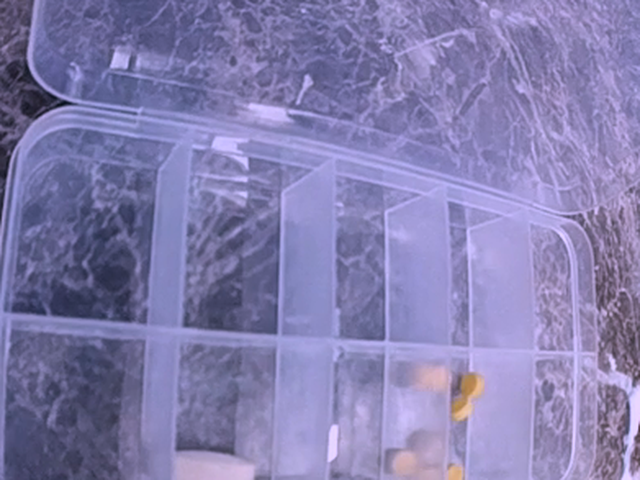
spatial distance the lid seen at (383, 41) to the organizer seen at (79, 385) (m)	0.106
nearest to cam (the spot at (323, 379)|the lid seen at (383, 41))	spot at (323, 379)
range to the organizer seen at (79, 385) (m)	0.084
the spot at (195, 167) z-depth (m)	0.103
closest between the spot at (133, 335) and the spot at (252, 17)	spot at (133, 335)
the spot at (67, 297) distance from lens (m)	0.086
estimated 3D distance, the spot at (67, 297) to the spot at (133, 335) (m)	0.013
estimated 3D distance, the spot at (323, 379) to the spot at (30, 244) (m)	0.058
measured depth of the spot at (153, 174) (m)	0.098
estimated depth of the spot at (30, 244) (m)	0.085
